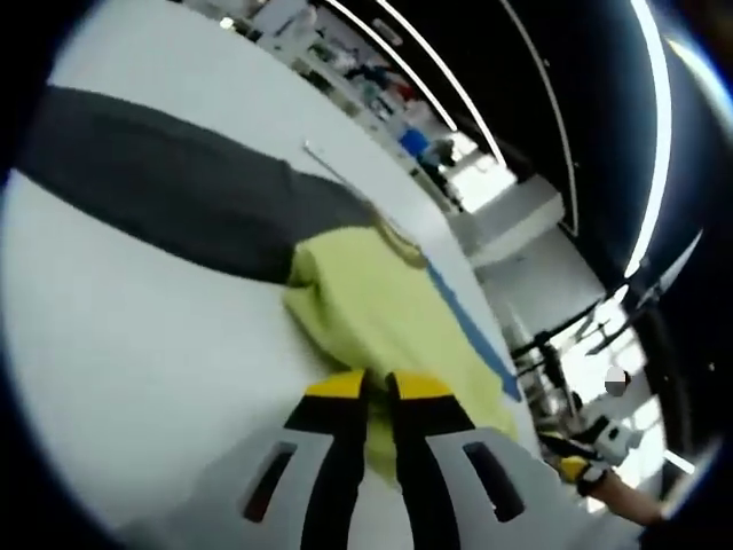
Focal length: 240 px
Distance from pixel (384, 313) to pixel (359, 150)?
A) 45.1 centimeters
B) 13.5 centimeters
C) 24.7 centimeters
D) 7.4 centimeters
A
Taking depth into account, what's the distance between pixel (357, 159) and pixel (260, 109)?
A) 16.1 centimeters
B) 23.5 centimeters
B
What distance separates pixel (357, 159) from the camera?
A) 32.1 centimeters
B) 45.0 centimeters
B
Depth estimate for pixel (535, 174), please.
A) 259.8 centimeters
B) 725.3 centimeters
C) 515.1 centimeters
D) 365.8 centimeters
D
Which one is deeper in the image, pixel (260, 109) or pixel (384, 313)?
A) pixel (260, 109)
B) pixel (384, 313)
A
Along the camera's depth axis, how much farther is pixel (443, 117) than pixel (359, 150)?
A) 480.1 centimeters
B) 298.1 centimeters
A
